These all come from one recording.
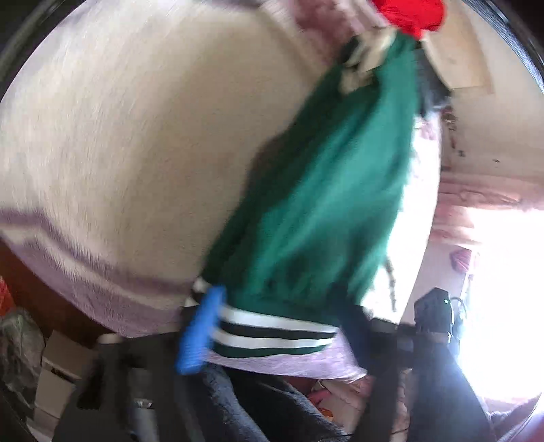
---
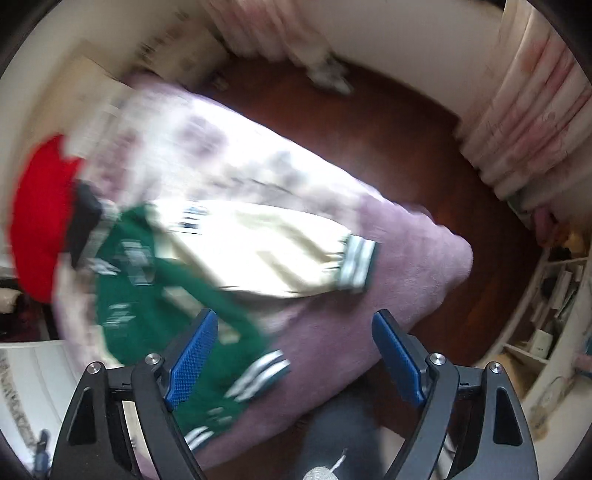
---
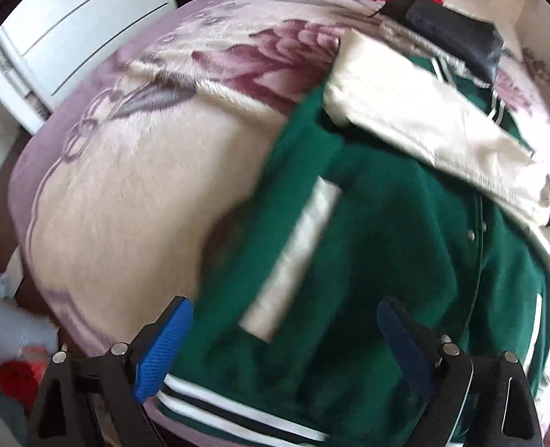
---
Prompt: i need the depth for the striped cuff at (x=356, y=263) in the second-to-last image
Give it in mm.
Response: It's about 378 mm away.

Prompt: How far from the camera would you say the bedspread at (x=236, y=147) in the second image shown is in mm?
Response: About 534 mm.

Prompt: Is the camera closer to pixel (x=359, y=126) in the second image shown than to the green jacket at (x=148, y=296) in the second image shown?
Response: Nope.

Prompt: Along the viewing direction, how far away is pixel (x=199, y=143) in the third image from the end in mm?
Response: I'd estimate 154 mm.

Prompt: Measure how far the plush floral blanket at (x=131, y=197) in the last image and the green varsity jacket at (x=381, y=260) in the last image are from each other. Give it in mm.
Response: It's about 261 mm.

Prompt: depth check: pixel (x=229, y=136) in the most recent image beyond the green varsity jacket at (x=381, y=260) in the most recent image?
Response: Yep.

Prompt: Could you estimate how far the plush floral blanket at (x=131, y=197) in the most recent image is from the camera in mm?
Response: Depth: 237 mm.

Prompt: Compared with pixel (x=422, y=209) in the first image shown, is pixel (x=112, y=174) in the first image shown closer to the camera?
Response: Yep.

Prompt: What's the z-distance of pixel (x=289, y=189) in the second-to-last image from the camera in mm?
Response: Close to 468 mm.

